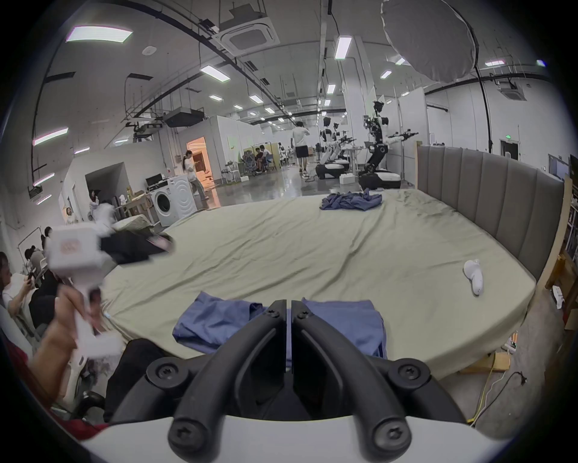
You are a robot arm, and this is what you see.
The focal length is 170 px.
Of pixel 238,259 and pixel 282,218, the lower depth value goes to pixel 238,259.
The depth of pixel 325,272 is 47.3 cm.
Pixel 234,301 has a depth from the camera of 38.9 cm.
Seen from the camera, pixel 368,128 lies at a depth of 227.5 cm.
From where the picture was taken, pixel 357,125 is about 499.0 cm away.
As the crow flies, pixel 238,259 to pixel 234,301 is 22.4 cm.
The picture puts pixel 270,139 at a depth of 701.2 cm.
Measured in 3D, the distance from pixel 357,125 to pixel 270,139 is 385.0 cm.
